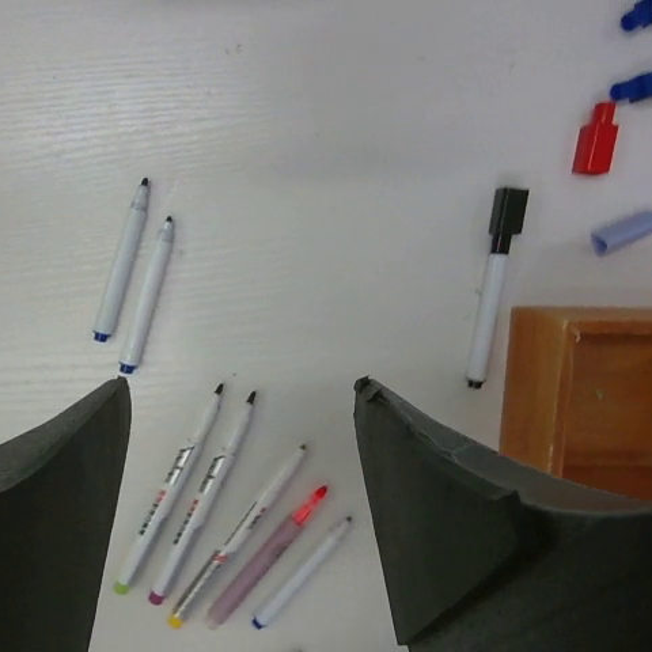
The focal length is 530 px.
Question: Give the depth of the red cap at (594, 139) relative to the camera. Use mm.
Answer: 257

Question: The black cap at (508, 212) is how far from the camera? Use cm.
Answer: 26.1

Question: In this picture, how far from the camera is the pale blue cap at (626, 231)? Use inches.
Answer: 10.4

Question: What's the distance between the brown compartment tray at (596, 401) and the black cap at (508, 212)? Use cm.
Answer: 11.5

